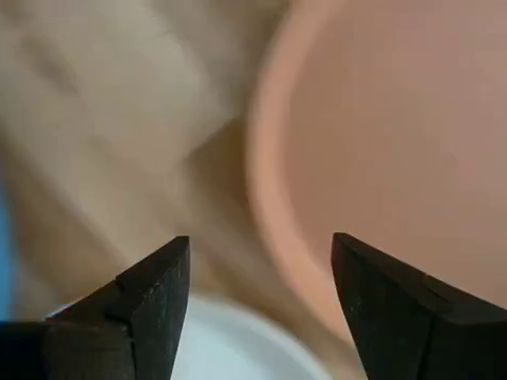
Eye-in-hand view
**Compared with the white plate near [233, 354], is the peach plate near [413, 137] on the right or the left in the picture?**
right

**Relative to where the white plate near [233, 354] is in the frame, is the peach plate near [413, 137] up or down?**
up

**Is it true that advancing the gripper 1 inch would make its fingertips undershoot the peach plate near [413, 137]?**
yes

